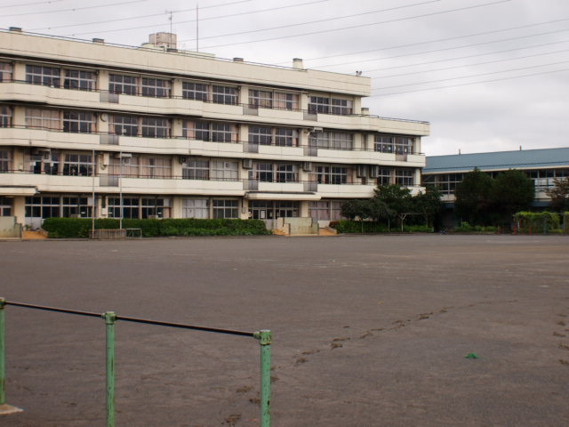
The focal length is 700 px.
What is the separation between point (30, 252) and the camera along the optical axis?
111 feet

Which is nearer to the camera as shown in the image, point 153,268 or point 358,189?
point 153,268

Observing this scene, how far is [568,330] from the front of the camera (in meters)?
10.2

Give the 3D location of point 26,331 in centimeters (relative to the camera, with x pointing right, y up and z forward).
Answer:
(-389, -177, 1059)

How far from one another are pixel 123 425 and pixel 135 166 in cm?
5813

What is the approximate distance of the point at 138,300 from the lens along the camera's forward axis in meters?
14.0

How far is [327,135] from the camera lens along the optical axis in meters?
74.4

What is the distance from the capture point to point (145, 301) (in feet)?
45.6

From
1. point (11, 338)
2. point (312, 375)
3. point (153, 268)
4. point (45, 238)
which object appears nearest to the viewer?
point (312, 375)

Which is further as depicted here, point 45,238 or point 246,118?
point 246,118

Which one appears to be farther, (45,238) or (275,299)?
(45,238)

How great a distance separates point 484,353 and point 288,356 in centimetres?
243

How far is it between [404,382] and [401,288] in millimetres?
8933

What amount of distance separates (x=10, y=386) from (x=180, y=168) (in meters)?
57.8

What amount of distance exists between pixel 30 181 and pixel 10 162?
2658mm

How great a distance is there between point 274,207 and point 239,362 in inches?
2462

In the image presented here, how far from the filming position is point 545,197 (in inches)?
3073

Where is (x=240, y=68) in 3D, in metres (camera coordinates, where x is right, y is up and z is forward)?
(-4.21, 13.81, 67.25)

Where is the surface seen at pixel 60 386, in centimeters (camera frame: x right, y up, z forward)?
(-232, -180, 731)

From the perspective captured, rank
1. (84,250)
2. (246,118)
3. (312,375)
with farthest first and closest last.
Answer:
(246,118) → (84,250) → (312,375)

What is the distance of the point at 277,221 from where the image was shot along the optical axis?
228ft

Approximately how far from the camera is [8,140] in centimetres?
5456

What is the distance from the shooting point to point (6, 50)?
55.2 m
